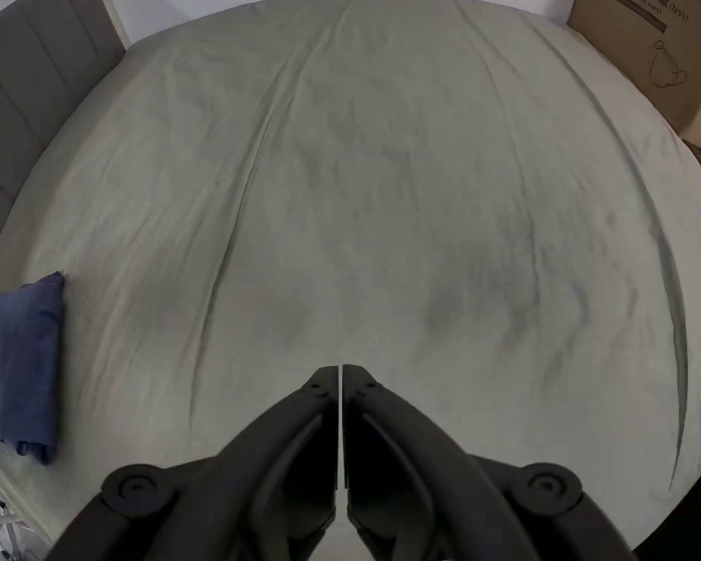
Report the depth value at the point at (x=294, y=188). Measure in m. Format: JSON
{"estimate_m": 0.250}

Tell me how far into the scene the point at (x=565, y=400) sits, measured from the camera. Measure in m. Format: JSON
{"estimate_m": 0.176}

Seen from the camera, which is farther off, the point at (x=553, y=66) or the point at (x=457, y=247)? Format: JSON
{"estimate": "point at (x=553, y=66)"}

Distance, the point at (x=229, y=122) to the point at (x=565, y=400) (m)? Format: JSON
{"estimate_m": 0.437}

